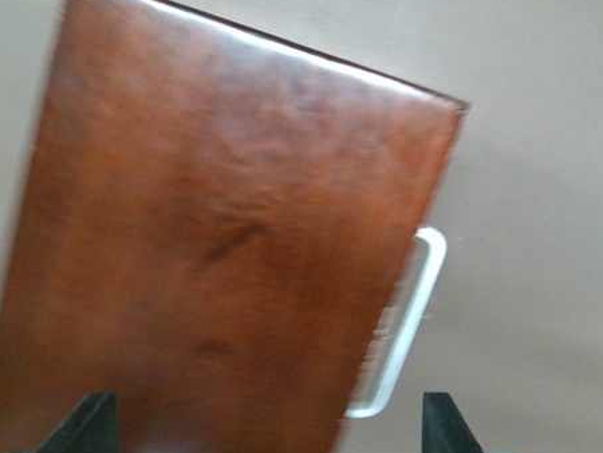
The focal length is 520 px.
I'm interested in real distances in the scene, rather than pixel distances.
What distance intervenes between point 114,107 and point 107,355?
169 mm

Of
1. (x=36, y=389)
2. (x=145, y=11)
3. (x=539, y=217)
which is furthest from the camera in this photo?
(x=539, y=217)

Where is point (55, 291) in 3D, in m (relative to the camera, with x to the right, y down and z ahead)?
(-0.166, 0.044, 0.351)

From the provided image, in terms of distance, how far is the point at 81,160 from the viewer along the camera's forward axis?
331 mm

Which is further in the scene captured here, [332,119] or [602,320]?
[602,320]

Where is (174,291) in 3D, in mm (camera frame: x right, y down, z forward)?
(-85, 43, 350)

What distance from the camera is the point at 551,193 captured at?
538 mm

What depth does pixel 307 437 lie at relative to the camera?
371 millimetres

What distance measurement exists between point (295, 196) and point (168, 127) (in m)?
0.091

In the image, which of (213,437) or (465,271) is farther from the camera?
(465,271)

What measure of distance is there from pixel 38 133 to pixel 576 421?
61.6 centimetres

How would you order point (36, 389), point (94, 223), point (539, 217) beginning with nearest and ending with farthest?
1. point (94, 223)
2. point (36, 389)
3. point (539, 217)

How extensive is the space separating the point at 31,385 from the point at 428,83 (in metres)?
0.435

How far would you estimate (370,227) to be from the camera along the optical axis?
337 mm

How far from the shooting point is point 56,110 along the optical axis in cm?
32.5

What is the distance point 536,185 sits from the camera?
1.761ft

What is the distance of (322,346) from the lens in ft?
1.168

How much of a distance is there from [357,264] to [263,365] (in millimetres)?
96

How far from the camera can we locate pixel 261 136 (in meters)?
0.326

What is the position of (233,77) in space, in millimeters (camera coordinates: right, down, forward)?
(-42, -92, 318)

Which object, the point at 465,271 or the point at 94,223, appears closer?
the point at 94,223

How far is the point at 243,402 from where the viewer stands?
1.205 ft

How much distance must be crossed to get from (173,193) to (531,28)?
395mm
